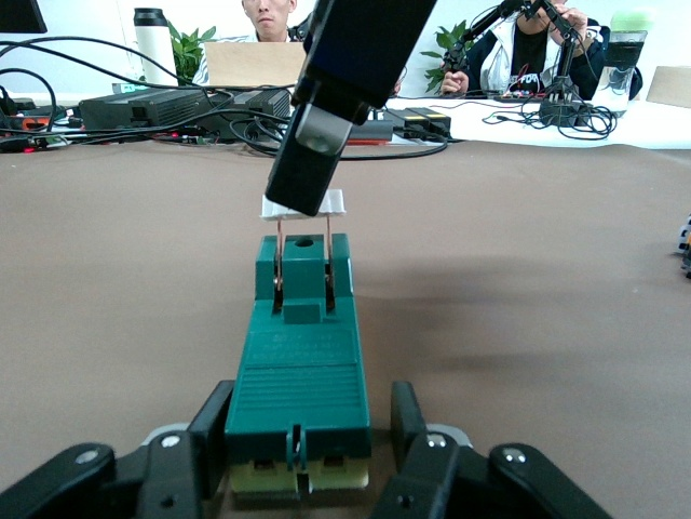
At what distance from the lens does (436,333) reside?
21.2cm

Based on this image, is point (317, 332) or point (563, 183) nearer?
point (317, 332)

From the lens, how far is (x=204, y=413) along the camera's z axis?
0.131 metres

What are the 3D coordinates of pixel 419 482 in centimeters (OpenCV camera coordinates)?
(1.5, 4.8, 9.1)

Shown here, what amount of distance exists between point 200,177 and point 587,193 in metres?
0.405

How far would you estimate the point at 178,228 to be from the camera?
33.2cm

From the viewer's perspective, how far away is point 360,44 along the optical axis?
0.138 meters

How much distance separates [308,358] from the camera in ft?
0.485

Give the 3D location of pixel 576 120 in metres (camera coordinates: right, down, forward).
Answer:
(0.439, -0.277, 0.802)

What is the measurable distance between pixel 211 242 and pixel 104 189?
0.627 feet

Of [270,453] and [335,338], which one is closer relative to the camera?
[270,453]

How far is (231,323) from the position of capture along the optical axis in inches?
8.64

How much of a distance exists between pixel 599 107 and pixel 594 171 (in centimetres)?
41.4

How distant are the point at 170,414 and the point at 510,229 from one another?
27.4 centimetres

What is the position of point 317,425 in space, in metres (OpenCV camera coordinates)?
(-0.009, 0.048, 0.124)

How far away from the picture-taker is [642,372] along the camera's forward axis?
186mm

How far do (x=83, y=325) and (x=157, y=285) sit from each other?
0.047 m

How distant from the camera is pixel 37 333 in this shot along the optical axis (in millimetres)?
211

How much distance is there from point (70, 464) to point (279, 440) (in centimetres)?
5.2

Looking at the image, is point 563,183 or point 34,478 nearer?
point 34,478

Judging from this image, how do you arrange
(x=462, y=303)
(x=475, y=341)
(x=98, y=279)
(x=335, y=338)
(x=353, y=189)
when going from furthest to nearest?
(x=353, y=189) → (x=98, y=279) → (x=462, y=303) → (x=475, y=341) → (x=335, y=338)

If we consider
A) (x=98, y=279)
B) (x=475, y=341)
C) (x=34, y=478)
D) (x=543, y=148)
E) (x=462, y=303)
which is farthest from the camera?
(x=543, y=148)

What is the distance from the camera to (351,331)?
0.161 m
